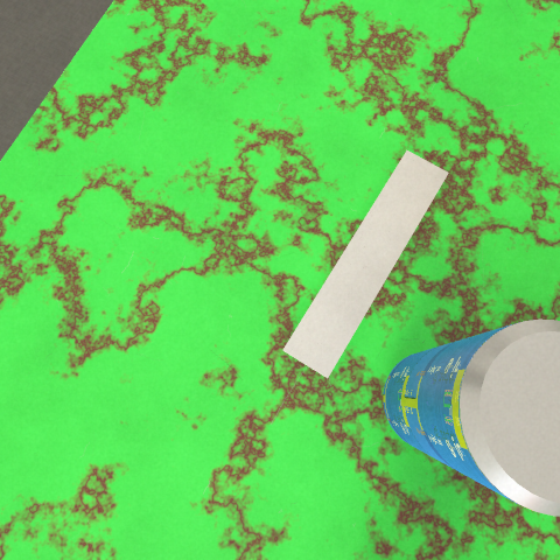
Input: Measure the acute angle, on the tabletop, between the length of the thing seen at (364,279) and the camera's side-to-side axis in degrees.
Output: 58°
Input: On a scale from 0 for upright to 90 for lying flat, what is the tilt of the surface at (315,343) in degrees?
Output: 90°
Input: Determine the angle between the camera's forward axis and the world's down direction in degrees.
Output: 14°
